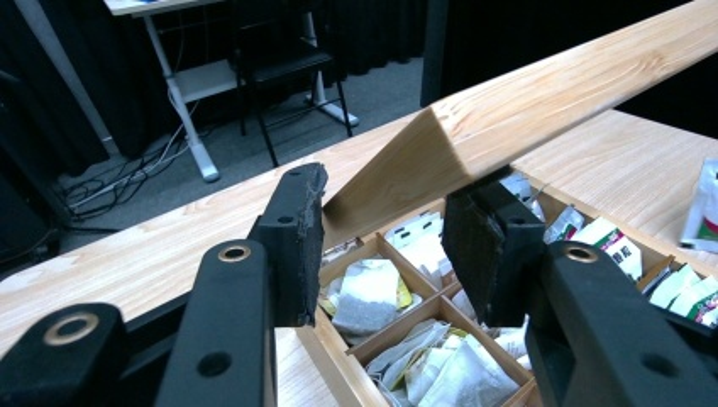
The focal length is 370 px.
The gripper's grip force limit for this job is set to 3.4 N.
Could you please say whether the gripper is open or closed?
The gripper is open, with a wide gap between its two fingers.
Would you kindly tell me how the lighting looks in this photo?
The table and box are well lit, while the background is much darker.
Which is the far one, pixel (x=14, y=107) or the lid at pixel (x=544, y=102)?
Pixel (x=14, y=107)
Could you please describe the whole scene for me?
A black two-fingered gripper is over a wooden box with compartments, which holds tea bags and small packets and sits on a light wood-grain table. A wooden piece that looks like the box's lid is raised at an angle above it. In the background there are a chair, a white-legged desk, cables on a grey floor and dark curtains.
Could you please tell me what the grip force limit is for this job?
The grip force limit is 3.4 N.
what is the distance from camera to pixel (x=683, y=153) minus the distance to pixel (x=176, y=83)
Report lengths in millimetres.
-1203 mm
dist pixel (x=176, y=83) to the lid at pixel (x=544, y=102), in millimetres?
1887 mm
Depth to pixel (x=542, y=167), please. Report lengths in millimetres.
458 mm
